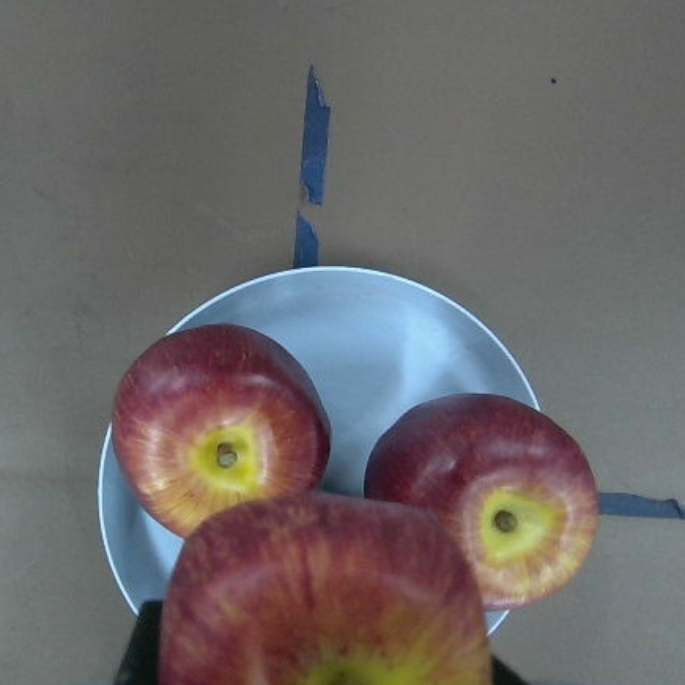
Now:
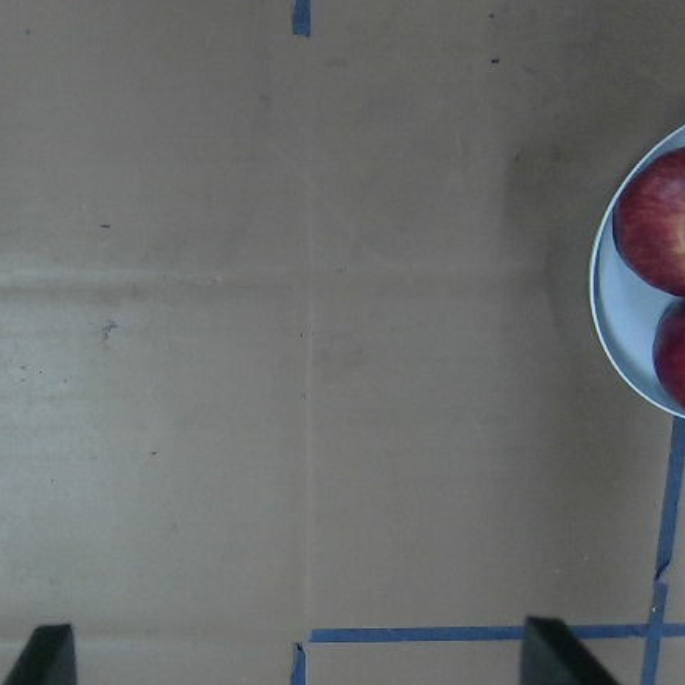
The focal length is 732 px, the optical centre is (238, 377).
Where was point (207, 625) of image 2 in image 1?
out of view
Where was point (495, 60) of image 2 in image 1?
out of view
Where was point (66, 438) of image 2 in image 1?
out of view
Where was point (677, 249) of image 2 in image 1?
[146, 487]
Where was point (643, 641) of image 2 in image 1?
out of view
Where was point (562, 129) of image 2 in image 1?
[91, 278]
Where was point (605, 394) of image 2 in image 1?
hidden
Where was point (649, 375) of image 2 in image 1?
hidden
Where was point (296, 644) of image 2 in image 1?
out of view
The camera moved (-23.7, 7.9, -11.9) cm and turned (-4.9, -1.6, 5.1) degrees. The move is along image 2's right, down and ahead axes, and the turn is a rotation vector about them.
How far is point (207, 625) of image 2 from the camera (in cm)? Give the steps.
Same point in image 1: out of view, so can't triangulate
Estimated depth: about 47.8 cm
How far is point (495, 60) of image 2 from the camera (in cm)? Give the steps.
Same point in image 1: out of view, so can't triangulate
Estimated depth: about 40.2 cm
